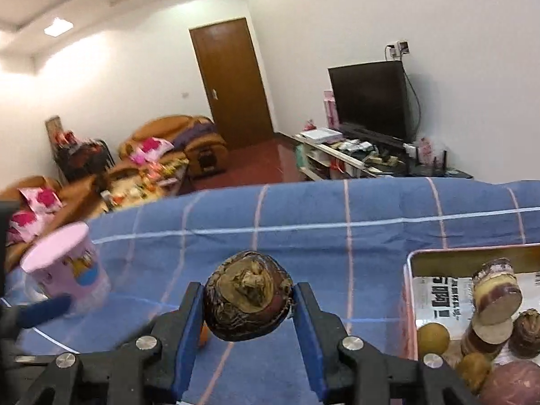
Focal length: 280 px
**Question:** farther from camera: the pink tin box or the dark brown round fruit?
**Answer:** The pink tin box

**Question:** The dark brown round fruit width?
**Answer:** 4.1 centimeters

